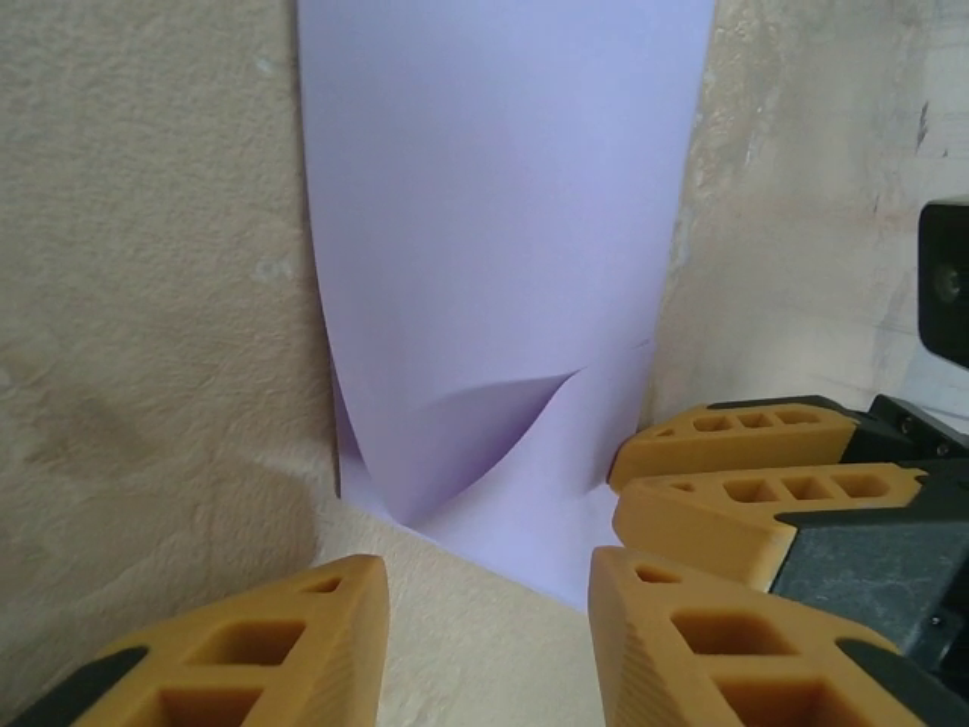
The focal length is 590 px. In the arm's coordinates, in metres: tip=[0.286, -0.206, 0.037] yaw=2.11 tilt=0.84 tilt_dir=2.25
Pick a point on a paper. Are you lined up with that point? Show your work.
Paper: at (495, 143)
Where the gripper would land if lowered vertically: (394, 519)
Error right in the image ~ 0.024 m
Error up in the image ~ 0.065 m
Image right, in the arm's axes = (cos(yaw), sin(yaw)) = (cos(2.11), sin(2.11)) = (-0.513, 0.858)
Image up, in the arm's axes = (-sin(yaw), cos(yaw)) = (-0.858, -0.513)
Move = error right * image right + error up * image up = 0.024 * (-0.513, 0.858) + 0.065 * (-0.858, -0.513) = (-0.068, -0.013) m
Target = tip + move = (0.286, -0.206) + (-0.068, -0.013) = (0.218, -0.219) m
Distance to move = sqrt((-0.068)**2 + (-0.013)**2) = 0.069 m
Lined up (within 0.02 m)? 0.069 >= 0.02, so no
